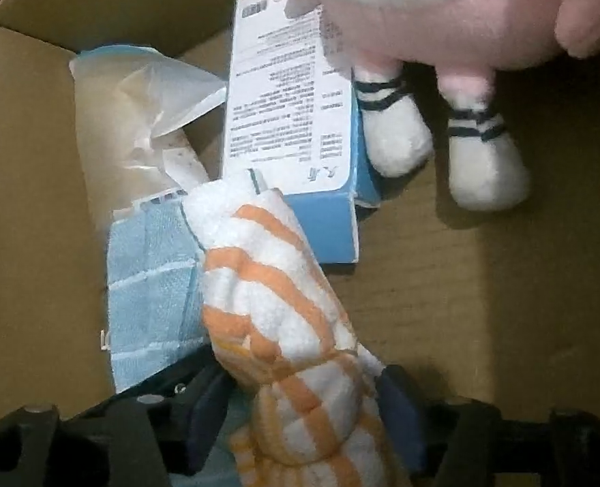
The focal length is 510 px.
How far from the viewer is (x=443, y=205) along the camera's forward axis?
0.166 metres

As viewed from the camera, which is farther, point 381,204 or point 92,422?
point 381,204

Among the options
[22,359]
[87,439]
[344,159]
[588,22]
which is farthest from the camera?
[22,359]

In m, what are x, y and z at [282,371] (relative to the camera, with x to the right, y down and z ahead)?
(-0.004, 0.032, 0.124)

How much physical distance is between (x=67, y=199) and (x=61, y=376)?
0.294 feet

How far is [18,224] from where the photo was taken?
0.217 metres

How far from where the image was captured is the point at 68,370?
225 mm

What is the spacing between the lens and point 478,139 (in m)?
0.137

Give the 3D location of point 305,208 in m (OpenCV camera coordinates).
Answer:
(0.002, -0.012, 0.167)

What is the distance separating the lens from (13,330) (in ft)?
0.678

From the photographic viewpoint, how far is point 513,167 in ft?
0.447

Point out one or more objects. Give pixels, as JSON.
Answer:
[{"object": "blue-and-white carton", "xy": [288, 116]}, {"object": "blue towel", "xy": [148, 279]}, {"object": "orange-and-white striped cloth", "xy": [274, 306]}]

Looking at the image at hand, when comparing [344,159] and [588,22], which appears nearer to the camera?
[588,22]

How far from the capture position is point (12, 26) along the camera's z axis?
0.217m

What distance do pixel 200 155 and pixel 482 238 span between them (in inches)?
5.26

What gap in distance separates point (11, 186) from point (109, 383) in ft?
0.365

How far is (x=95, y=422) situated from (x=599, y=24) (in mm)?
146

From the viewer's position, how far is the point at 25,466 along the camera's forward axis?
0.063 metres
